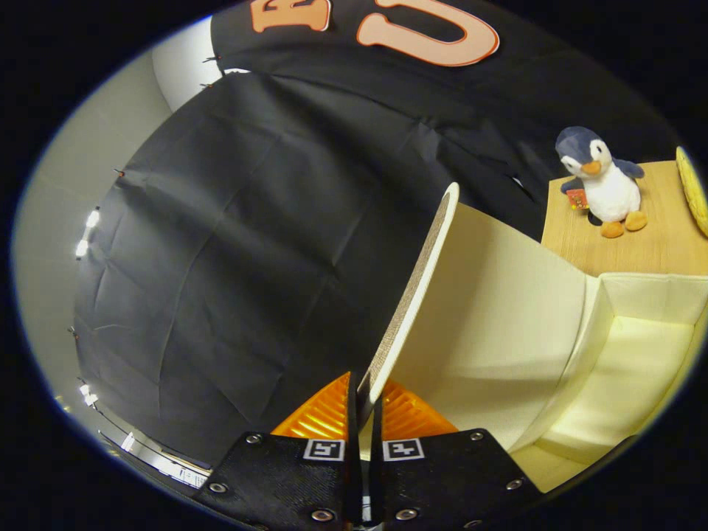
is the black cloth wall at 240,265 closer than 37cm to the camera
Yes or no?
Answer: no
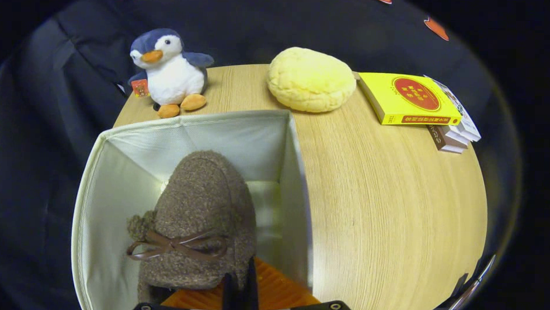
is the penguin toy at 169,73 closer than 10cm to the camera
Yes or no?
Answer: no
